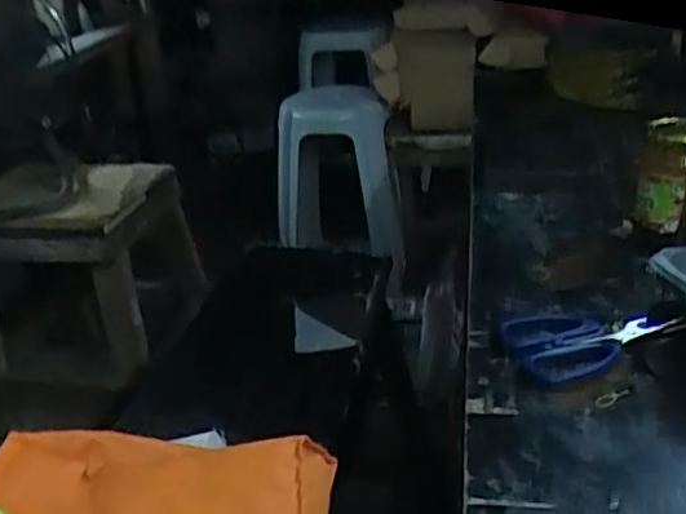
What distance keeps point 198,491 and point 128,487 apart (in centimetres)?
7.8

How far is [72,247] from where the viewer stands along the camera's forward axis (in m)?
1.516

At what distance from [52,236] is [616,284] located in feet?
3.988

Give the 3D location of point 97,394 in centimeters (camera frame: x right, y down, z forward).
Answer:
(-54.8, 30.7, 166.5)

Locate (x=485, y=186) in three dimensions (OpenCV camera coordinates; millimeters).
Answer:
(158, -78, 828)

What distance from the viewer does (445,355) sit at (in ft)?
4.921

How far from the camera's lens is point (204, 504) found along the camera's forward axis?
2.271 ft

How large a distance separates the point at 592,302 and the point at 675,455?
17.3 cm

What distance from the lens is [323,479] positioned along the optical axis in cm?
71.6

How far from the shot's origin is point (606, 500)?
1.401ft

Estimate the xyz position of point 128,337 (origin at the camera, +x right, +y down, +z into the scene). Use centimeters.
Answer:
(-47.4, 17.8, 164.9)

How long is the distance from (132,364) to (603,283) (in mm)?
1268

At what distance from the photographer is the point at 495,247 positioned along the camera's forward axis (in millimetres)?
738

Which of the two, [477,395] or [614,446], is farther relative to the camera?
[477,395]

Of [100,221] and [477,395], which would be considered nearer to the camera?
[477,395]

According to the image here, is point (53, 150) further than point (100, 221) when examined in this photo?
Yes

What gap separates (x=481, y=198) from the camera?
846 millimetres

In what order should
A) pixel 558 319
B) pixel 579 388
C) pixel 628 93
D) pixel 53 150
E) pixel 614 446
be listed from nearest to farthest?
pixel 614 446, pixel 579 388, pixel 558 319, pixel 628 93, pixel 53 150

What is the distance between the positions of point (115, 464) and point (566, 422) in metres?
0.467

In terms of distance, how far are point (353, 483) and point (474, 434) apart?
81.3 centimetres

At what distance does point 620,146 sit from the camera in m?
0.778

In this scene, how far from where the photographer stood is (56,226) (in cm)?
152.1

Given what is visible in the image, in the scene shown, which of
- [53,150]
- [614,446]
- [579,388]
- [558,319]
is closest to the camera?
[614,446]
